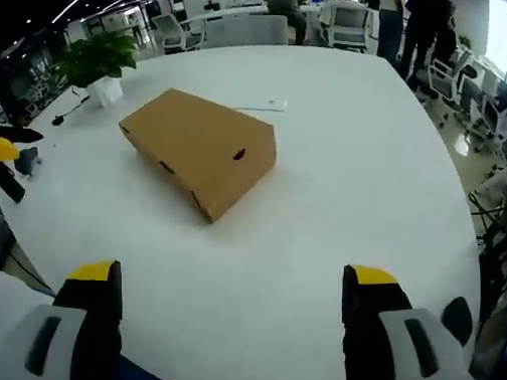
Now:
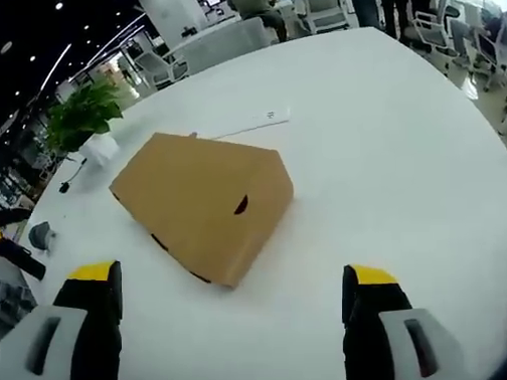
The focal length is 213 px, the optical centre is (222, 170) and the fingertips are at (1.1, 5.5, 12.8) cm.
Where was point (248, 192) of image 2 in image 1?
[246, 147]
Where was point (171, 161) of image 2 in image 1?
[184, 112]
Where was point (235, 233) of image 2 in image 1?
[229, 173]
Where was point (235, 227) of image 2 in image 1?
[231, 168]
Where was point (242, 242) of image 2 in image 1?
[232, 183]
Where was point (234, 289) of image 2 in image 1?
[214, 222]
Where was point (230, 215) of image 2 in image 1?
[229, 158]
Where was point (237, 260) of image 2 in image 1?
[222, 197]
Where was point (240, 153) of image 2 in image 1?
[243, 120]
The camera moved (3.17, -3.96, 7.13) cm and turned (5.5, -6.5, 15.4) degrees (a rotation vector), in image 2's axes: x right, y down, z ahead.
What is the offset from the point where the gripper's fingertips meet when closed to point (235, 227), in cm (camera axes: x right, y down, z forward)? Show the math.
Same point in image 1: (231, 168)
Lens distortion: small
Without the rotation = (231, 168) rotated by (-5.5, 6.5, -15.4) degrees = (257, 183)
Parallax in y = 183 − 227 = -44 px
Pixels from centre = 183 − 170 = 13 px
Depth = (focal length × move down − pixels from centre × move ahead) ÷ parallax = (213 × (-3.96) − 13 × 7.13) ÷ (-44) = (-843.48 − 92.69) ÷ (-44) = -936.17 ÷ (-44) = 21.3 cm
Right of the camera ≈ 1.4 cm
Down from the camera ≈ 5.9 cm
Offset = (right, down, depth) − fingertips = (1.4, 5.9, 21.3) − (1.1, 5.5, 12.8) = (0.3, 0.4, 8.5) cm
Between the fingers? no
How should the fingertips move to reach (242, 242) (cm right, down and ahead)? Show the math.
Same point in image 1: (232, 183)
Lens distortion: too large to triangulate
Estimated depth ≈ 21.5 cm
Right of the camera ≈ 2.2 cm
Down from the camera ≈ 7.6 cm
Offset = (right, down, depth) − fingertips = (2.2, 7.6, 21.5) − (1.1, 5.5, 12.8) = (1.1, 2.1, 8.7) cm
Between the fingers? no
